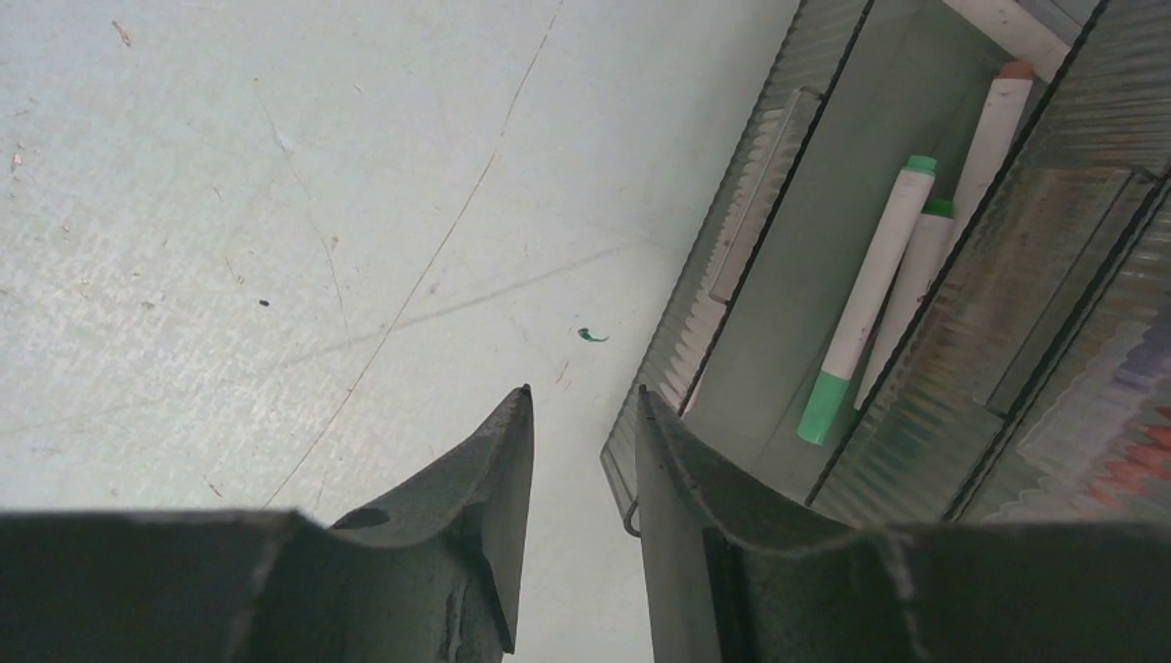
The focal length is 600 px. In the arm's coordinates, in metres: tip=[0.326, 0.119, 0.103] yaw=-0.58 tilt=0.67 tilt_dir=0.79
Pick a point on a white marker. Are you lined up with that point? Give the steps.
White marker: at (916, 176)
Spot straight below the gripper: (547, 320)
Gap right in the picture ≈ 0.142 m
Gap up in the picture ≈ 0.057 m
Picture right, in the arm's axes = (cos(yaw), sin(yaw)) = (cos(-0.58), sin(-0.58)) = (0.836, -0.548)
Picture up, in the arm's axes = (-sin(yaw), cos(yaw)) = (0.548, 0.836)
Move = gap right × picture right + gap up × picture up = 0.142 × (0.836, -0.548) + 0.057 × (0.548, 0.836) = (0.150, -0.030) m
New position = tip + move = (0.326, 0.119) + (0.150, -0.030) = (0.476, 0.089) m
Distance to move = √(0.150² + (-0.030)²) = 0.153 m
Lined up (within 0.02 m)? 0.153 ≥ 0.02, so no
